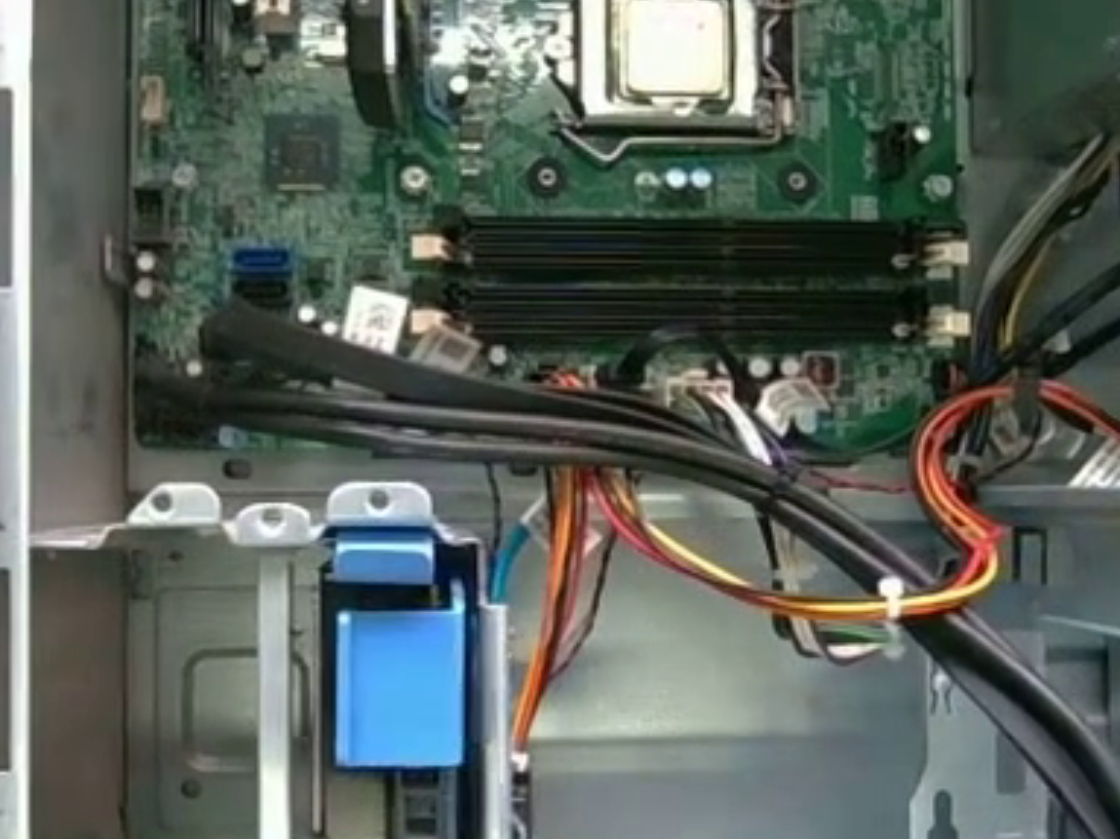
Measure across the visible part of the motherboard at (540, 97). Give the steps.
True size ≈ 24.5 cm
Edges: (135, 97), (954, 97)
Apparent size = 954 − 135 = 819 px
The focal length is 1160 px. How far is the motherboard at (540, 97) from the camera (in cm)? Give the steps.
Depth = focal length × true size ÷ apparent size = 1160 × 24.5 ÷ 819 = 34.7 cm
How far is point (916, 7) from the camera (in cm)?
35.1
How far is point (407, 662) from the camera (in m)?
0.20
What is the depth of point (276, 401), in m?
0.28
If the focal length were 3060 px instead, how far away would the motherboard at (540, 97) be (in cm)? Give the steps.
Depth = focal length × true size ÷ apparent size = 3060 × 24.5 ÷ 819 = 91.5 cm
